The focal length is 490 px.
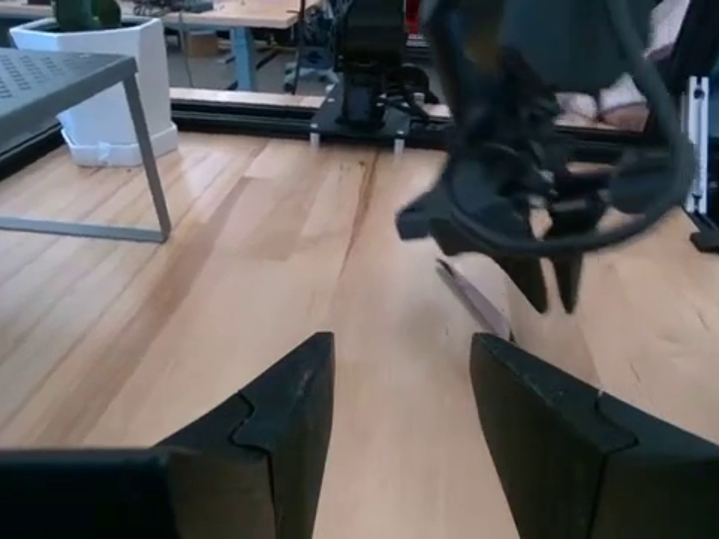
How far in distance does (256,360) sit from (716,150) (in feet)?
1.950

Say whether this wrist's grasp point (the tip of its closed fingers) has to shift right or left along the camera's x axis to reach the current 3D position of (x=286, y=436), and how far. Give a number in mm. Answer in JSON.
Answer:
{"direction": "left", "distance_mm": 21}

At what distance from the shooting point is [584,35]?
192 mm

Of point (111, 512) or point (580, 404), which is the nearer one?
point (111, 512)

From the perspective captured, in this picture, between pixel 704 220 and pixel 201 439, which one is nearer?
pixel 201 439

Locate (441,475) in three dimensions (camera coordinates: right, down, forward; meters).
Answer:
(0.043, 0.108, 0.253)

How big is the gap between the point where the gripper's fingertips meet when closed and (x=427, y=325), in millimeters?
242

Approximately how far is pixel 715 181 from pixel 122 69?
63.3cm

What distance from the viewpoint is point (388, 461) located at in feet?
0.850

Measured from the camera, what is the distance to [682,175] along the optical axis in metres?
0.234

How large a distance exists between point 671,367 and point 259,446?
34.3 cm

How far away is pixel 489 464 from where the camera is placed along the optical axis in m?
0.259

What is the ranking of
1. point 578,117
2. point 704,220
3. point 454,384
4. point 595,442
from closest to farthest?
1. point 595,442
2. point 454,384
3. point 704,220
4. point 578,117

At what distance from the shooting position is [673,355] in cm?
32.8

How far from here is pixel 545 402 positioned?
72 millimetres

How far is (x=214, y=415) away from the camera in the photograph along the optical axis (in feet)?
0.226

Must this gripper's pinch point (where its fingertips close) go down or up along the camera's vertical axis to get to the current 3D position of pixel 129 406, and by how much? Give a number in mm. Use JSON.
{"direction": "down", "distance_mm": 61}

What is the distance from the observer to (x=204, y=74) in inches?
132.64

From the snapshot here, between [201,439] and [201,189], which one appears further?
[201,189]

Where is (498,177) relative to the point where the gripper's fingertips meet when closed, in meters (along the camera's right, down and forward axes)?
(0.061, -0.067, 0.140)

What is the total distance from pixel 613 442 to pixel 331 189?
0.473m

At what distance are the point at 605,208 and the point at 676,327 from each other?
0.153m

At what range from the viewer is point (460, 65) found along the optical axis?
0.857 feet

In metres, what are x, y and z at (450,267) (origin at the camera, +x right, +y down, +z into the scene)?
(0.076, -0.002, 0.406)

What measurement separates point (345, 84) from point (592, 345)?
1.385ft

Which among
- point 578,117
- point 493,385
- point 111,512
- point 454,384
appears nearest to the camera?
point 111,512

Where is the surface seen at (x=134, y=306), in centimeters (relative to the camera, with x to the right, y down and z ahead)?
(-16.7, 2.7, 35.8)
